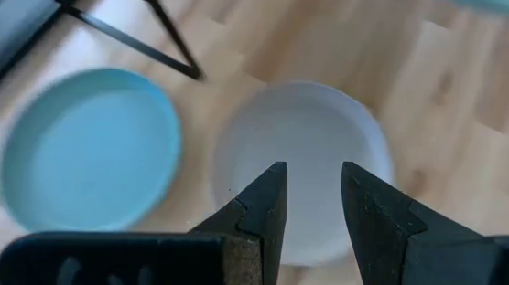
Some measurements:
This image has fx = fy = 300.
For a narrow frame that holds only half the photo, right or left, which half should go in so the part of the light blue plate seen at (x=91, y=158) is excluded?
right
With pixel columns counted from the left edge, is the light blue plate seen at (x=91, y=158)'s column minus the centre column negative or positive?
negative
